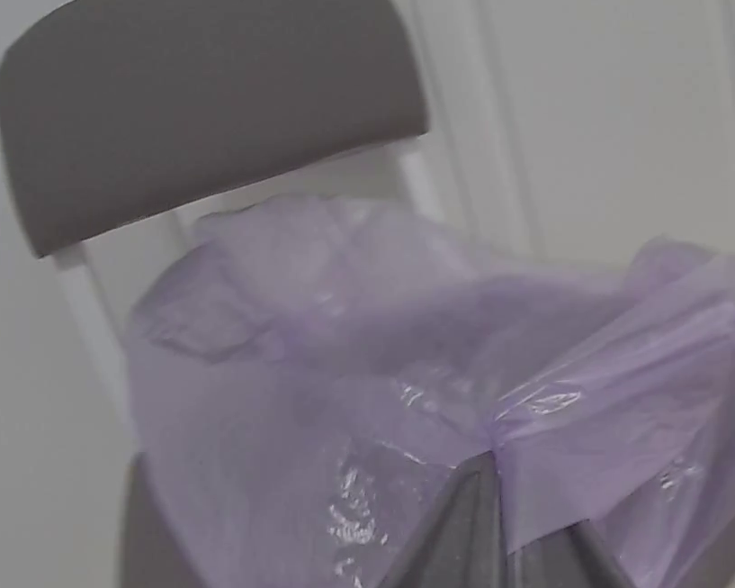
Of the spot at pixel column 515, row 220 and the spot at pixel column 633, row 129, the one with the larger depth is the spot at pixel column 515, row 220.
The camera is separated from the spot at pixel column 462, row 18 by 441 mm.
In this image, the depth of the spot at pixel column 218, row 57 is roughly 376 mm.
